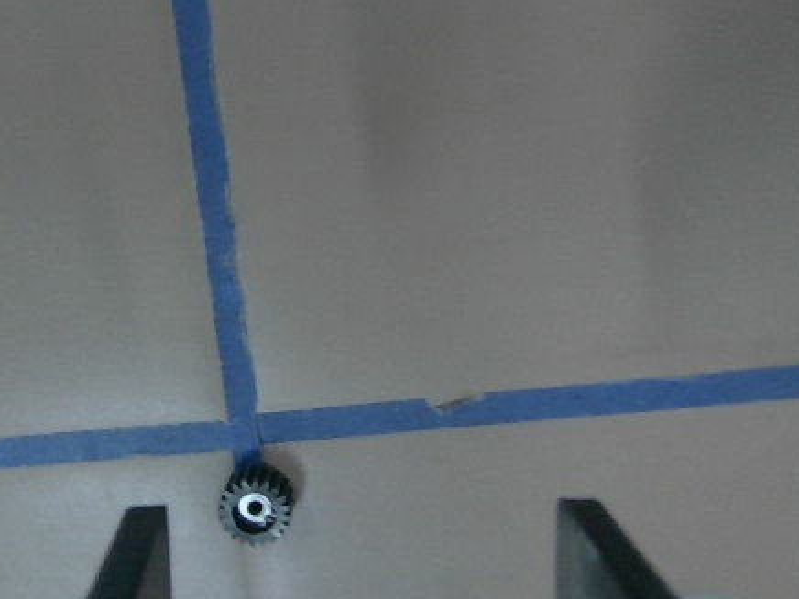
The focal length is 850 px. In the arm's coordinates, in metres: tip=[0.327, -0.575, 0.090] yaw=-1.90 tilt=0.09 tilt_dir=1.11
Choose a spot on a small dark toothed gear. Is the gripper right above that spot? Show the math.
Small dark toothed gear: pixel (259, 493)
Where the gripper would land: (366, 396)
Error right in the image ≈ -0.032 m
Error up in the image ≈ -0.029 m
Image right, in the arm's axes = (cos(yaw), sin(yaw)) = (cos(-1.90), sin(-1.90)) = (-0.323, -0.946)
Image up, in the arm's axes = (-sin(yaw), cos(yaw)) = (0.946, -0.323)
Move = error right * image right + error up * image up = -0.032 * (-0.323, -0.946) + (-0.029) * (0.946, -0.323) = (-0.017, 0.040) m
Target = tip + move = (0.327, -0.575) + (-0.017, 0.040) = (0.310, -0.535) m
Distance to move = sqrt((-0.017)^2 + 0.040^2) = 0.043 m
Lined up (within 0.02 m)? 0.043 >= 0.02, so no
